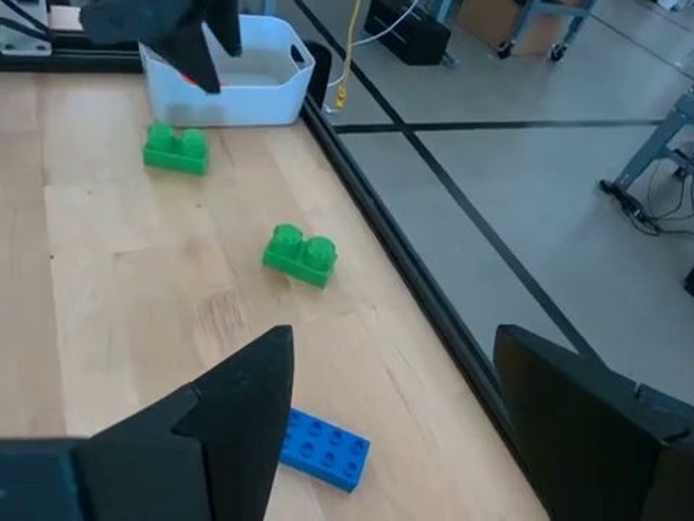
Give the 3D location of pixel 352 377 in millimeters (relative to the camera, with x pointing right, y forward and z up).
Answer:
(4, 379, -95)

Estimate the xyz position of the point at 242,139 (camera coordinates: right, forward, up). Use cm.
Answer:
(-12.5, 55.7, 14.4)

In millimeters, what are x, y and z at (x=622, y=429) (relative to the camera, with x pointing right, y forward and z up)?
(37, 63, -23)

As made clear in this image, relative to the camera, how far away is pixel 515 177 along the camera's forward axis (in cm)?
229.9

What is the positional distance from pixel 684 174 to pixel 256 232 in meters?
2.841

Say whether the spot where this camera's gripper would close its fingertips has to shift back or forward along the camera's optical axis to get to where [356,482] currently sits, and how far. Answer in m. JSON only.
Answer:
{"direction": "forward", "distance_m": 0.197}

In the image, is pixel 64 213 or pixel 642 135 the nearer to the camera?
pixel 64 213

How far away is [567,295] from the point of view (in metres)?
1.796

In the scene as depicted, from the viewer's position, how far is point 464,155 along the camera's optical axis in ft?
7.604

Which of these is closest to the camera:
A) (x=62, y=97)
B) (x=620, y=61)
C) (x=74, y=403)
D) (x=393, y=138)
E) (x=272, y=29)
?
(x=74, y=403)

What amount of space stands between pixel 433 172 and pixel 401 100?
24.08 inches

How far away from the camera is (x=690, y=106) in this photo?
6.928ft

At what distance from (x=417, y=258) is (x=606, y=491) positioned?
15.66 inches

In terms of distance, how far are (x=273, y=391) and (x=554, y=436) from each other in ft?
0.164

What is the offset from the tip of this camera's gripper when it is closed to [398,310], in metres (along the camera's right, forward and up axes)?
(0.037, 0.328, -0.028)

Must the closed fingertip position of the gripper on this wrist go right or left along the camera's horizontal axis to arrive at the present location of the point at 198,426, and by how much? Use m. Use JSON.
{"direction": "left", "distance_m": 0.030}

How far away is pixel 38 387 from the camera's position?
315 mm

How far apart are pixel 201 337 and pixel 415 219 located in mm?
1587

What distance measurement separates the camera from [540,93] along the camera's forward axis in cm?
306.5

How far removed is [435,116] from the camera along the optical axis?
2.509 m

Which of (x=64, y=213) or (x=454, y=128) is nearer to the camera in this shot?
(x=64, y=213)

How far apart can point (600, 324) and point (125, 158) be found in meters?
1.756

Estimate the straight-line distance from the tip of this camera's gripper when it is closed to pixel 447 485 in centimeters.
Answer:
27.6

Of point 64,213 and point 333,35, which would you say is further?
point 333,35

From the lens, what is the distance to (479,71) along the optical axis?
3.065 metres

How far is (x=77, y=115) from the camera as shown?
0.514 meters

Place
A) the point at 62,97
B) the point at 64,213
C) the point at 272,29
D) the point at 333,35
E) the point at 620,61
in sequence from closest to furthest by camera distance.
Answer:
the point at 64,213 → the point at 62,97 → the point at 272,29 → the point at 333,35 → the point at 620,61
